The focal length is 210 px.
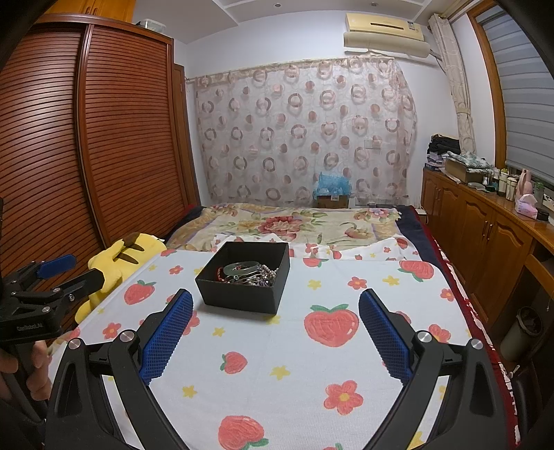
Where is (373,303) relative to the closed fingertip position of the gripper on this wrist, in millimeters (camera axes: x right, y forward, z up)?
(46, -38, 3)

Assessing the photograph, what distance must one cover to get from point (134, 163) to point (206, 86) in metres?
1.57

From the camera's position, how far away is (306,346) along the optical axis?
0.829 feet

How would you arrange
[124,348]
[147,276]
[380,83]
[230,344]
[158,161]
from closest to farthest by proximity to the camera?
[124,348] → [230,344] → [147,276] → [158,161] → [380,83]

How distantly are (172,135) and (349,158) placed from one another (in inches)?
63.30

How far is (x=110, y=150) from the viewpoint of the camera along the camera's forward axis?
2.446 ft

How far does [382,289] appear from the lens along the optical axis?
0.33 metres

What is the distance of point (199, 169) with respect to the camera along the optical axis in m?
2.29

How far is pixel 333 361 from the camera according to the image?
0.737 feet

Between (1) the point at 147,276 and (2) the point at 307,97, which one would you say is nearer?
(1) the point at 147,276

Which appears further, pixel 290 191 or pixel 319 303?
pixel 290 191

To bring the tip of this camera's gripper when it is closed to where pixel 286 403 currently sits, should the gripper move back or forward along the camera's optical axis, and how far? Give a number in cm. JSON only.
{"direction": "forward", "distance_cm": 5.1}

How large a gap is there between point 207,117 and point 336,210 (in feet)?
5.68

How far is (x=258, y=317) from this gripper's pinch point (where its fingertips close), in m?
0.20

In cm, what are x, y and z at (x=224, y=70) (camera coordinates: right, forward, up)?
(-56.1, 176.8, 178.0)

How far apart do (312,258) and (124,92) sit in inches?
48.09

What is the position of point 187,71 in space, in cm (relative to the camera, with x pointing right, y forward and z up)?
(-105.0, 180.7, 191.8)

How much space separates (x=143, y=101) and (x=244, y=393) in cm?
137.7

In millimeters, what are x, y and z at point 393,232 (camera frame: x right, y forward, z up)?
(662, 1079, 8)

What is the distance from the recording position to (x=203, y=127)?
6.837 ft

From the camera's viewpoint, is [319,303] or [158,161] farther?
[158,161]

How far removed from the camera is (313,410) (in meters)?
0.17

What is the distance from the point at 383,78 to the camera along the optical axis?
4.795ft

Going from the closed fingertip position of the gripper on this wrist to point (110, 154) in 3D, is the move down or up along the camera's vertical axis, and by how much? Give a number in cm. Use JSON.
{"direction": "up", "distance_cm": 42.1}

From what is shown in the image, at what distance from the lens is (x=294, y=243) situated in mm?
1022

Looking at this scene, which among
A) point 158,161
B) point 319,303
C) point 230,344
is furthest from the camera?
point 158,161

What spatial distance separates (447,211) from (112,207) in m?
2.30
